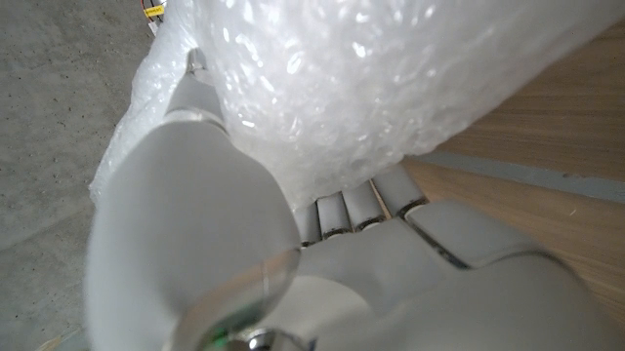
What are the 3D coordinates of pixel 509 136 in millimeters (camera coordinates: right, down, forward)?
(218, -45, 235)

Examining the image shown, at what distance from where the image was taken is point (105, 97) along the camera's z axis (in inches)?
25.01

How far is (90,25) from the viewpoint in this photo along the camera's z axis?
0.584 meters

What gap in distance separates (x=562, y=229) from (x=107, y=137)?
0.986 metres

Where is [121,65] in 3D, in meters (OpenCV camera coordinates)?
(-0.549, -0.314, 0.641)

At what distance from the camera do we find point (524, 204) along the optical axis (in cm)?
24.4

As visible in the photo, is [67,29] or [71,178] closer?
[67,29]

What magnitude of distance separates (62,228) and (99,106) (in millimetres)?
346

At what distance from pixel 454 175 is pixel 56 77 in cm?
92.9

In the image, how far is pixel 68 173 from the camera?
621mm

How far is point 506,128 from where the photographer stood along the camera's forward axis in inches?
9.27

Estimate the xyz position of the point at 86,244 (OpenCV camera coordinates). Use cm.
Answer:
(-69.0, 18.0, 67.7)

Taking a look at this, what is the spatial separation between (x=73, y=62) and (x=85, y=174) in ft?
0.920

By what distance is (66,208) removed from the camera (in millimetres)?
634

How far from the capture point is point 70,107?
595 millimetres

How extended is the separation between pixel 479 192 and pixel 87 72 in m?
0.933

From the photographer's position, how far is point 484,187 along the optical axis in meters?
0.269

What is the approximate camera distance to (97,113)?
0.632 metres

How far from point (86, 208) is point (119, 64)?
40.9cm
